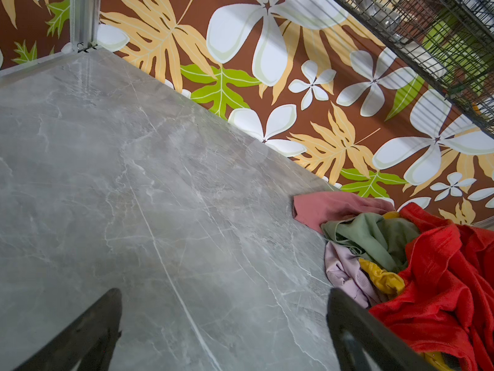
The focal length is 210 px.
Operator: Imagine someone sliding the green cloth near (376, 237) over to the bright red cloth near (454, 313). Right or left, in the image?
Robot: right
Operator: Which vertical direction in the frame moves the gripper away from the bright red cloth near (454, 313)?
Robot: up
